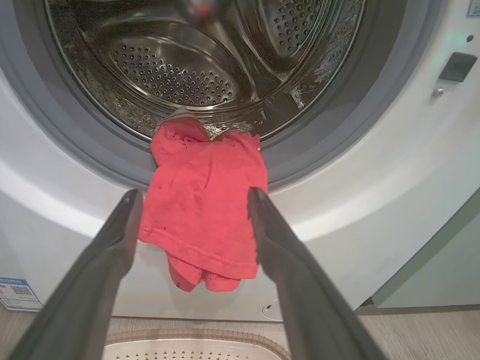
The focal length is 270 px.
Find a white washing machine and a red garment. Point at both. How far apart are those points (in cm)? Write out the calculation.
White washing machine: at (390, 137), depth ≈ 25.1 cm
Red garment: at (195, 222), depth ≈ 27.1 cm
Gap in the image plane ≈ 20.2 cm
Depth gap = 27.1 − 25.1 = 2.0 cm
Straight-line distance = √(gap in the image plane² + depth gap²) = √(20.2² + 2.0²) = 20.3 cm
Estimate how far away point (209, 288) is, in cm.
27.4
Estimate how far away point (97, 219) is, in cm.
31.8
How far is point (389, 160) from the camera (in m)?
0.266
